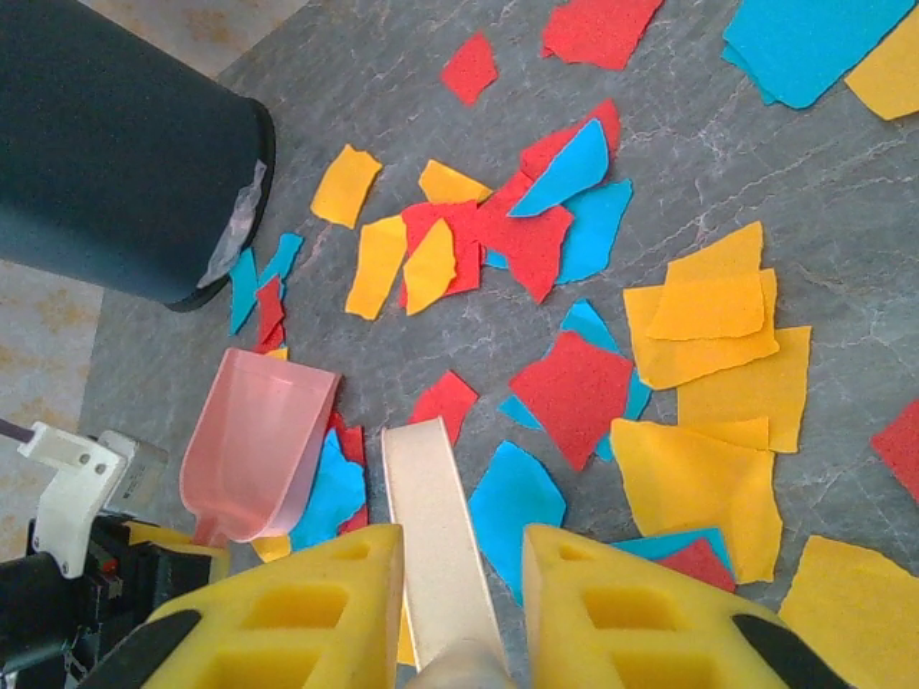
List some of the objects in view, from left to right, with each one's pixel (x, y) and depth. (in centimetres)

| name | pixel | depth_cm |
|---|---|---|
| pink dustpan | [249, 467] | 43.2 |
| blue cloth piece | [339, 488] | 36.6 |
| yellow cloth piece | [342, 191] | 43.7 |
| yellow cloth piece | [382, 244] | 39.5 |
| yellow cloth piece | [428, 273] | 35.5 |
| yellow cloth piece | [440, 184] | 37.1 |
| red cloth piece | [450, 398] | 32.7 |
| red cloth piece | [471, 68] | 37.9 |
| blue cloth piece | [516, 491] | 28.6 |
| red cloth piece | [576, 391] | 27.7 |
| blue cloth piece | [583, 162] | 30.1 |
| red cloth piece | [603, 33] | 31.6 |
| yellow cloth piece | [661, 363] | 25.4 |
| yellow cloth piece | [677, 478] | 23.9 |
| yellow cloth piece | [714, 292] | 24.6 |
| yellow cloth piece | [774, 386] | 22.4 |
| blue cloth piece | [794, 50] | 24.7 |
| yellow cloth piece | [856, 609] | 19.4 |

